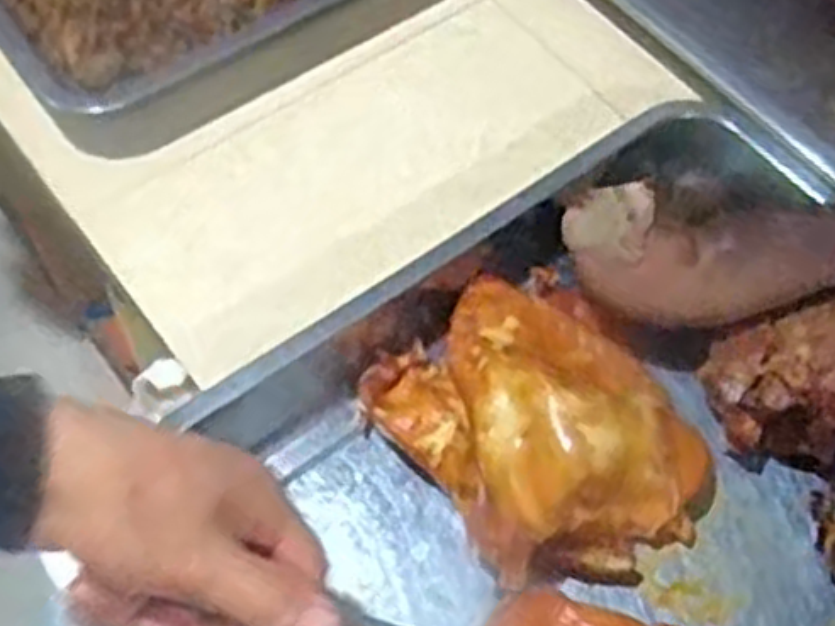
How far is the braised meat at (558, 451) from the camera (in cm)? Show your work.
Opposite edges: (474, 279), (691, 545)
True size ≈ 16.4 cm
Apparent size = √((691 − 474)² + (545 − 279)²) = 343 px
Focal length ≈ 1140 px
Distance from the camera = focal length × true size ÷ apparent size = 1140 × 16.4 ÷ 343 = 54.5 cm
